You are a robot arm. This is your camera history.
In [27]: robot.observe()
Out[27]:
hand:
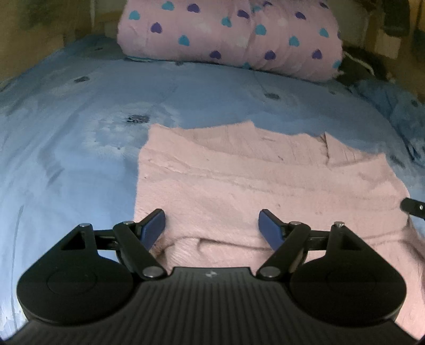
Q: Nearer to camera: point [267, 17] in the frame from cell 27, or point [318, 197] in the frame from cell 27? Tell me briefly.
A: Point [318, 197] in the frame from cell 27, it seems.
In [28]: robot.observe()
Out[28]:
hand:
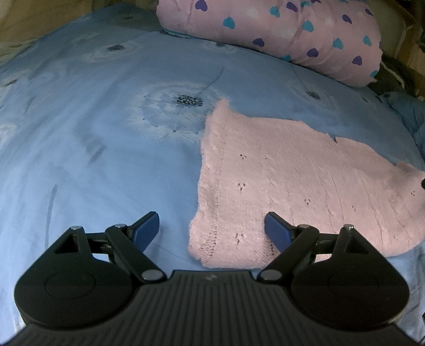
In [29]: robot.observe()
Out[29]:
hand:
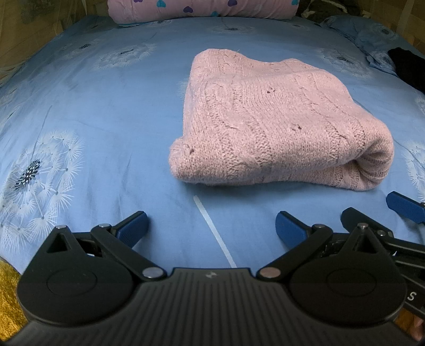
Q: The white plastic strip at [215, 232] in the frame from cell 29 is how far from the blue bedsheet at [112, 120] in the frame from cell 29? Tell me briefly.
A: About 203 millimetres.
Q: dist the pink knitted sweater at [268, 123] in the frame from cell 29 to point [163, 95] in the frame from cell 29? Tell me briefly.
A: I'd say 193 millimetres.
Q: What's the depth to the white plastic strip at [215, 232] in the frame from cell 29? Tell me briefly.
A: The white plastic strip at [215, 232] in the frame from cell 29 sits about 143 millimetres away.
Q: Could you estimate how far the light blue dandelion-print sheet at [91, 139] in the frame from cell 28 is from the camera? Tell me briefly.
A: It's 235 millimetres away.
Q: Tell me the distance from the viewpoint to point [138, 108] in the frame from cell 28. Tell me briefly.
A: The camera is 288 millimetres from point [138, 108] in the frame from cell 28.
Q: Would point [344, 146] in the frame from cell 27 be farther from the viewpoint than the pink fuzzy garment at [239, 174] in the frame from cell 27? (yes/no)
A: yes
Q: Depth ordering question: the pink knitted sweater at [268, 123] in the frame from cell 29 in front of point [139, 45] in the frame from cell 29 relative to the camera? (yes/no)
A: yes
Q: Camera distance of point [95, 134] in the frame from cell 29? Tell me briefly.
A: I'd estimate 222 millimetres.
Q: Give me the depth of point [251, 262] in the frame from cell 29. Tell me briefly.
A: Approximately 127 millimetres.
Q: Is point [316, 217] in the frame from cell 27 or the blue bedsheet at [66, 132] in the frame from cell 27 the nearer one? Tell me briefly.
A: Point [316, 217] in the frame from cell 27, I think.
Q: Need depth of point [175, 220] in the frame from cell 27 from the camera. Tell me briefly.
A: I'd say 158 millimetres.
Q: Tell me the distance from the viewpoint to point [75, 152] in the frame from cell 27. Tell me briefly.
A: Close to 248 millimetres.
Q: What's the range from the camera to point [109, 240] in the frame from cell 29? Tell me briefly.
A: Roughly 79 millimetres from the viewpoint.
